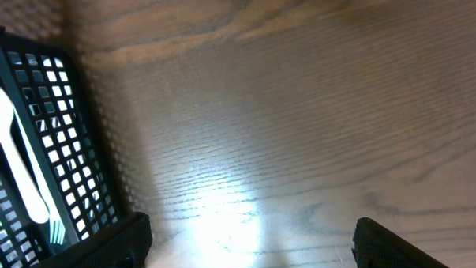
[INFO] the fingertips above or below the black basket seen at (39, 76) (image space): below
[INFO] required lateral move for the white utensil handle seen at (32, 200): left
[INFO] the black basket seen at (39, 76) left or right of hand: left
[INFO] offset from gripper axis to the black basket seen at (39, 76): 164mm to the left / 35mm up
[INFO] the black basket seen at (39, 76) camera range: 196mm
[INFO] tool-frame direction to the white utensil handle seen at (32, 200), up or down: down
